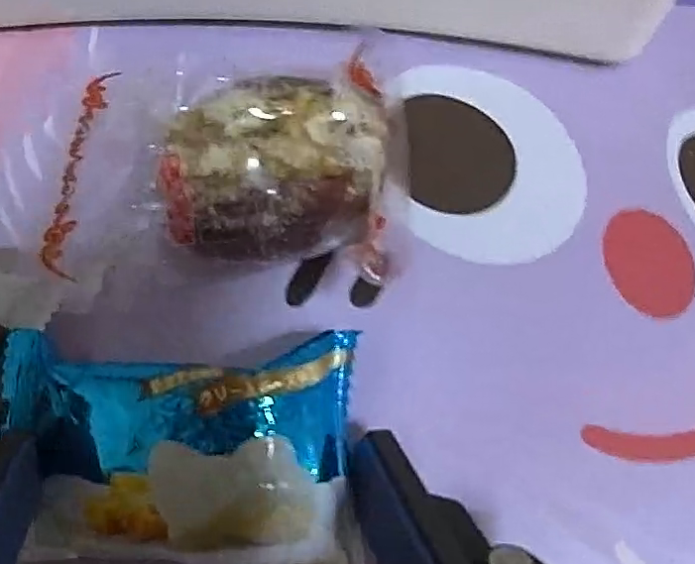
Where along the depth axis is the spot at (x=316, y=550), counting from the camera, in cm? 10.8 centimeters.
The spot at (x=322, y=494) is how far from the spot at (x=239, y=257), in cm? 5.3 centimeters.
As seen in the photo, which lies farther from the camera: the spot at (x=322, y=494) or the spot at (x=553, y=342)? The spot at (x=553, y=342).
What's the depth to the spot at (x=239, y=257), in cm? 13.0 centimeters.
